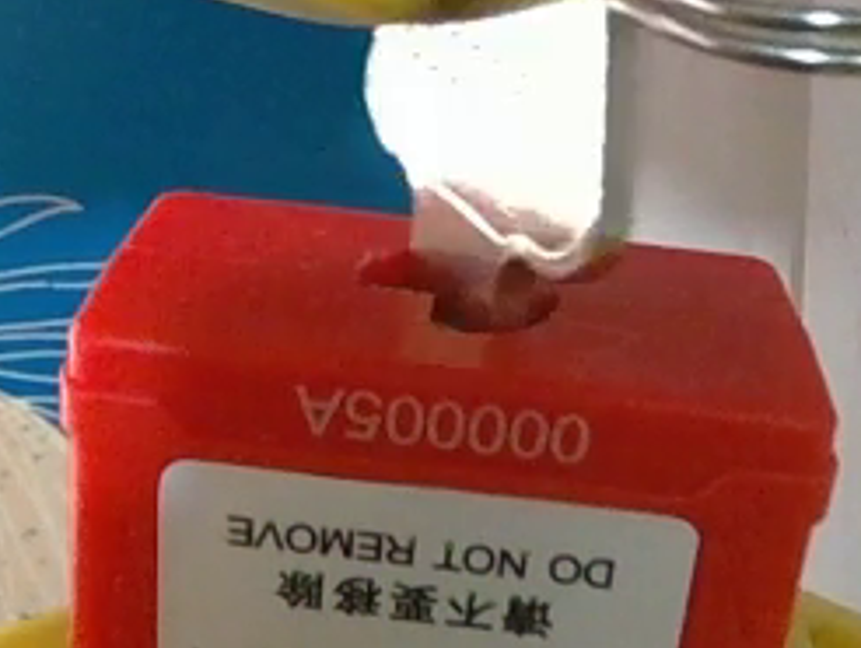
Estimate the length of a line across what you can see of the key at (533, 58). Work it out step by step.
Actual size ≈ 1.4 cm
Edge pixels: (374, 51), (629, 63)
Size in pixels = √((629 − 374)² + (63 − 51)²) = 255 px
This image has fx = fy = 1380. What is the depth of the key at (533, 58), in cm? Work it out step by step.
Distance = focal length × actual size ÷ size in pixels = 1380 × 1.4 ÷ 255 = 7.6 cm
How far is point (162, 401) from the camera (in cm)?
6.9
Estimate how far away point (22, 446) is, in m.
0.59
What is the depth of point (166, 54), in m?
0.59
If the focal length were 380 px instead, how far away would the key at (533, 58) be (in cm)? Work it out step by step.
Distance = focal length × actual size ÷ size in pixels = 380 × 1.4 ÷ 255 = 2.1 cm
